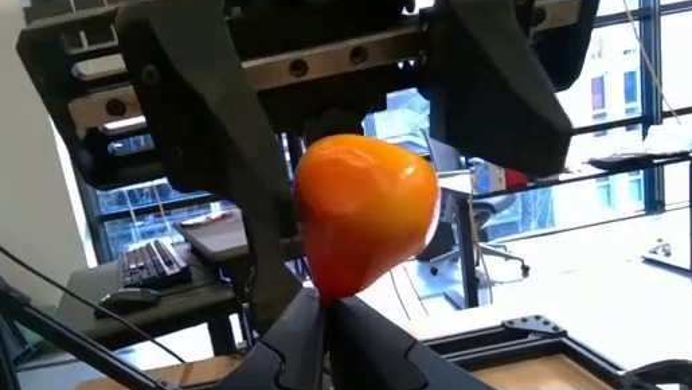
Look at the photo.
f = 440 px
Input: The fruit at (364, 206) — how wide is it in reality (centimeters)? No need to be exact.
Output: 3
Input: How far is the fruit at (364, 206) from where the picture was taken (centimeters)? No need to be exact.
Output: 8
